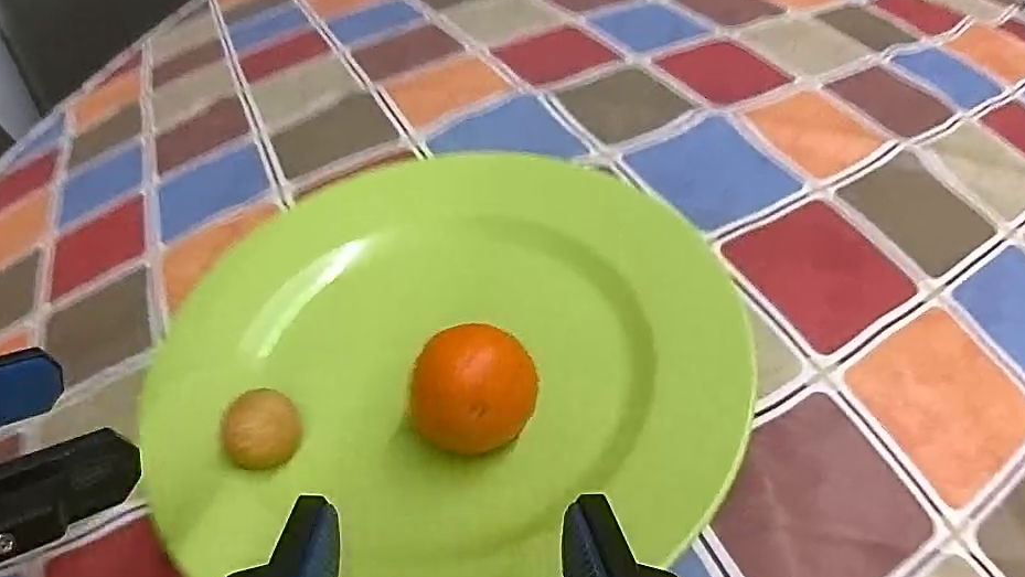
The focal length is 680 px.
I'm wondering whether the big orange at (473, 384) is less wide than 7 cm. Yes
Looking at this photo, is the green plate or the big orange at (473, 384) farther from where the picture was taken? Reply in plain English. The green plate is the farther one.
